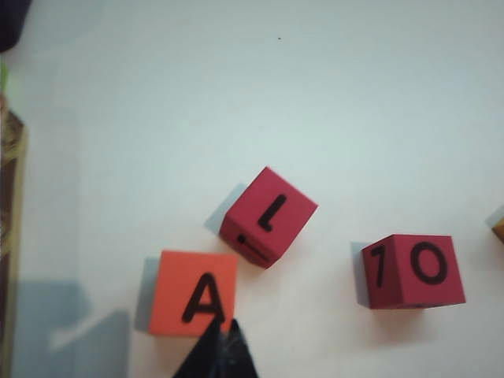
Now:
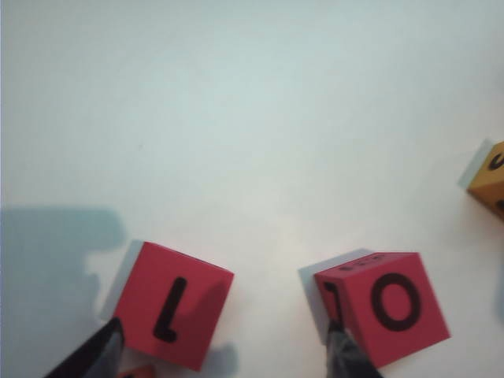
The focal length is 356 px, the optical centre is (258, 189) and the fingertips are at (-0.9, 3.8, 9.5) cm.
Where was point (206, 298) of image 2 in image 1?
[297, 213]
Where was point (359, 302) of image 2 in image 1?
[402, 253]
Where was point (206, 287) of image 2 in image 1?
[298, 206]
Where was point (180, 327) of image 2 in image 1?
[276, 225]
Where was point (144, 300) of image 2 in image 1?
[256, 200]
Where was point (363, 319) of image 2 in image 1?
[403, 266]
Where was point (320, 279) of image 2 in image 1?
[368, 250]
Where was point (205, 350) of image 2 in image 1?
[287, 246]
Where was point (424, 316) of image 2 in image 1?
[447, 279]
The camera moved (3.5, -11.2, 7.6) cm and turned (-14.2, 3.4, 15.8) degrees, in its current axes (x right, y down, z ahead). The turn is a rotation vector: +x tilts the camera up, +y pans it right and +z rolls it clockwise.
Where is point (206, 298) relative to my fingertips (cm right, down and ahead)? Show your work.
In image 1: (297, 213)
Lens distortion: small
With the camera's turn undone = (297, 213) rotated by (14.2, -3.4, -15.8) degrees = (269, 116)
Parallax in y = 116 - 298 = -182 px
Pixels from centre = 116 - 189 = -73 px
Depth = (focal length × move down - pixels from centre × move ahead) / parallax = (356 × (-11.2) - (-73) × 7.6) / (-182) = (-3987.2 - (-554.8)) / (-182) = -3432.4 / (-182) = 18.9 cm
Right of the camera = (x - centre x) × depth / focal length = (206 - 258) × 18.9 / 356 = -2.8 cm
Down from the camera = (y - centre y) × depth / focal length = (298 - 189) × 18.9 / 356 = 5.8 cm
From the fingertips = (right, down, depth) - fingertips = (-2.8, 5.8, 18.9) - (-0.9, 3.8, 9.5) = (-1.9, 2.0, 9.4) cm
Between the fingers? no
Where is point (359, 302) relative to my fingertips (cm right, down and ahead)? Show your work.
In image 1: (402, 253)
Lens distortion: small
With the camera's turn undone = (402, 253) rotated by (14.2, -3.4, -15.8) degrees = (378, 127)
Parallax in y = 127 - 302 = -175 px
Pixels from centre = 127 - 189 = -62 px
Depth = (focal length × move down - pixels from centre × move ahead) / parallax = (356 × (-11.2) - (-62) × 7.6) / (-175) = (-3987.2 - (-471.2)) / (-175) = -3516 / (-175) = 20.1 cm
Right of the camera = (x - centre x) × depth / focal length = (359 - 258) × 20.1 / 356 = 5.7 cm
Down from the camera = (y - centre y) × depth / focal length = (302 - 189) × 20.1 / 356 = 6.4 cm
From the fingertips = (right, down, depth) - fingertips = (5.7, 6.4, 20.1) - (-0.9, 3.8, 9.5) = (6.6, 2.6, 10.6) cm
Between the fingers? no
